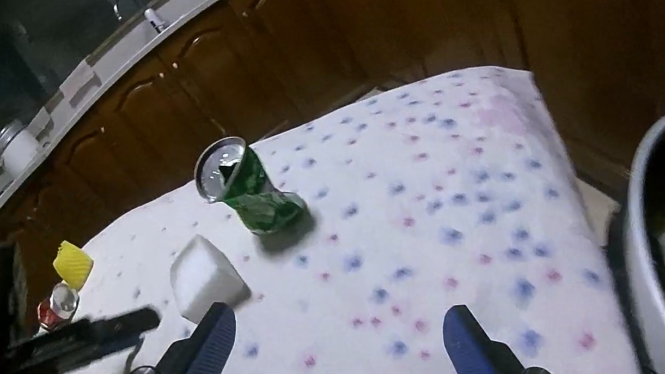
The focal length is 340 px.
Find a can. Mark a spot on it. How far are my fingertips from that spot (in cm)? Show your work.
Where the fingertips would meet: pixel (337, 311), depth ≈ 12.9 cm
Can: pixel (252, 191), depth ≈ 23.2 cm
Forward = object depth - fingertip depth = 23.2 - 12.9 = 10.3 cm
Right of the fingertips ≈ -5.9 cm
Down from the fingertips ≈ -5.6 cm
Distance = √(forward² + right² + down²) = √(10.3² + (-5.9)² + (-5.6)²) = 13.1 cm
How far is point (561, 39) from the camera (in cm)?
45.3
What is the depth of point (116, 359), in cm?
27.6
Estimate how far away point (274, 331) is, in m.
0.21
